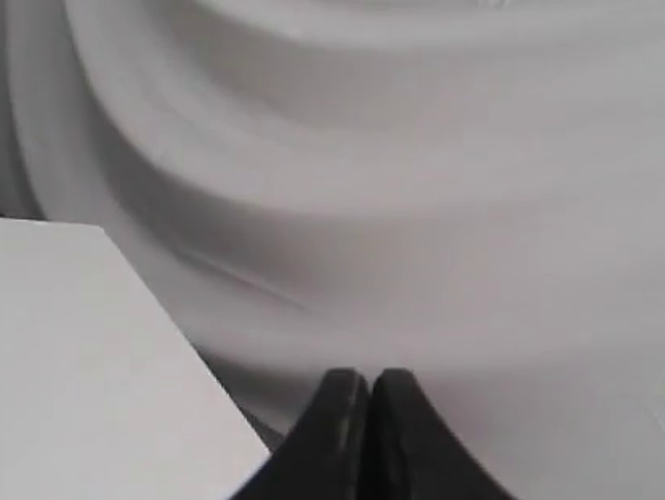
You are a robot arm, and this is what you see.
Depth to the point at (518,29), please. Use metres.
~0.716 metres
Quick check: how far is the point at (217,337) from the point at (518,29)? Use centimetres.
~49.4 centimetres
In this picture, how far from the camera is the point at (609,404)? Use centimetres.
~72.3 centimetres
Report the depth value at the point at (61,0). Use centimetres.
~111.0 centimetres
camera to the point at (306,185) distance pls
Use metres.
~0.856 metres
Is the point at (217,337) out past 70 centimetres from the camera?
yes
